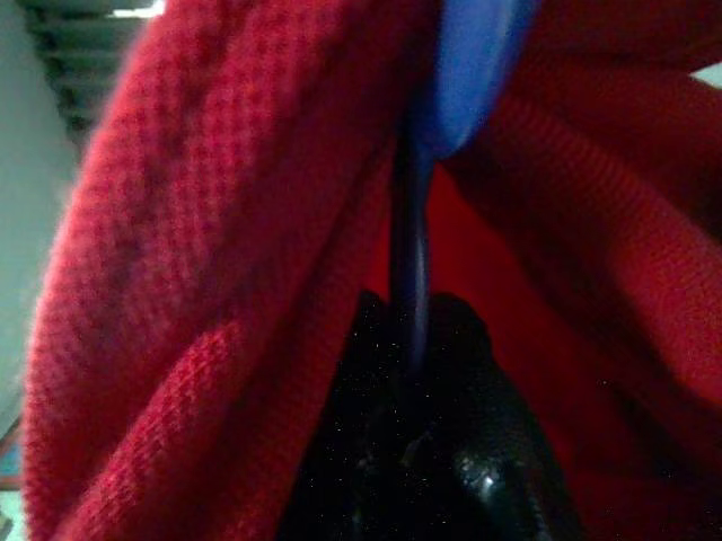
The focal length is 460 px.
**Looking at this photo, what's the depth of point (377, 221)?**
approx. 6.1 centimeters

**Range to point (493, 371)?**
approx. 6.4 centimeters

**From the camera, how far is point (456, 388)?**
approx. 6.2 centimeters

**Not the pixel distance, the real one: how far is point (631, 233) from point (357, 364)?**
approx. 4.7 centimeters

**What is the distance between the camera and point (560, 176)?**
approx. 6.7 centimeters

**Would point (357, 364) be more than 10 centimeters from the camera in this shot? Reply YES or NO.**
NO

